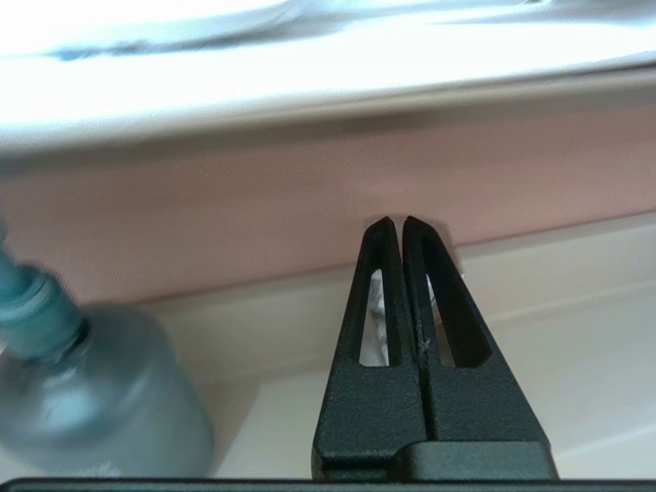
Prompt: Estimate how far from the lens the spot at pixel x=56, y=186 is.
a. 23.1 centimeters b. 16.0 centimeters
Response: a

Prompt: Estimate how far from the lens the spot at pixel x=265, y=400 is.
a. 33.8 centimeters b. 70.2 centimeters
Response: a

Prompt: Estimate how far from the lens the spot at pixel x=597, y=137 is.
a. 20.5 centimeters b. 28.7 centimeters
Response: b

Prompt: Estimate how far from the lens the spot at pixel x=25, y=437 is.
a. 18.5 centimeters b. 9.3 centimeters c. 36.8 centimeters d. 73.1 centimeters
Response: a

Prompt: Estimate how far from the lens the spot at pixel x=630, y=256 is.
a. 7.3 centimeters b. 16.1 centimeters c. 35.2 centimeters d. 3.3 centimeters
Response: c

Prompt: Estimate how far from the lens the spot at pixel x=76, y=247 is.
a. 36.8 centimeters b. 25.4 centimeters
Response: b

